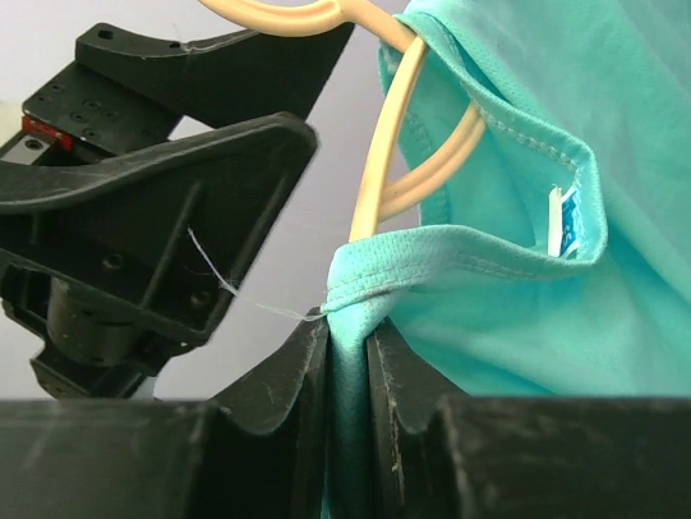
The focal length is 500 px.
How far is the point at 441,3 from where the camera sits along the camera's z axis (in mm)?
175

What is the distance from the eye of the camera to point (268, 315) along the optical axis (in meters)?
0.809

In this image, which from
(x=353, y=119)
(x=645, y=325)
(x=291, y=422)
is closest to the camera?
(x=291, y=422)

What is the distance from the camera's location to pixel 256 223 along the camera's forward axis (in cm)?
15.7

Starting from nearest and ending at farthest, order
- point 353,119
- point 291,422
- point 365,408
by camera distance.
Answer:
1. point 291,422
2. point 365,408
3. point 353,119

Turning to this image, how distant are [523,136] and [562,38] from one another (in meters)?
0.060

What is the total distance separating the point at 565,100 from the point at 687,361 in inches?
4.49

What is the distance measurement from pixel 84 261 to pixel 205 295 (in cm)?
4.0

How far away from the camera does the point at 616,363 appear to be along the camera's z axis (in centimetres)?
18.0

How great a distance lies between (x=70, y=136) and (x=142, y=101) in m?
0.037

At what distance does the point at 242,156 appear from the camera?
0.144m

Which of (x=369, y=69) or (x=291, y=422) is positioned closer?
(x=291, y=422)

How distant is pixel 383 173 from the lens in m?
0.144

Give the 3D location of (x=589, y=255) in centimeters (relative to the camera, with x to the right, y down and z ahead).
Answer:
(8.5, -0.2, 17.2)

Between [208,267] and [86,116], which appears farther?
[86,116]

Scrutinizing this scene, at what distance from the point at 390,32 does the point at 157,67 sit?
10.7 centimetres

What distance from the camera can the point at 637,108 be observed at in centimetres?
21.2

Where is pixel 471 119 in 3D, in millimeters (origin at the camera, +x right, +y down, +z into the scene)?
(44, -48, 173)

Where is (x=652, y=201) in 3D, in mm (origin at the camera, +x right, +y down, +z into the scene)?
(132, -25, 212)

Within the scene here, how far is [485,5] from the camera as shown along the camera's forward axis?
18.5 cm

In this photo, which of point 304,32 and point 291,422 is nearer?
point 291,422

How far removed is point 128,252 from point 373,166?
0.285 ft

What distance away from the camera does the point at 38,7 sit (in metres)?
0.681
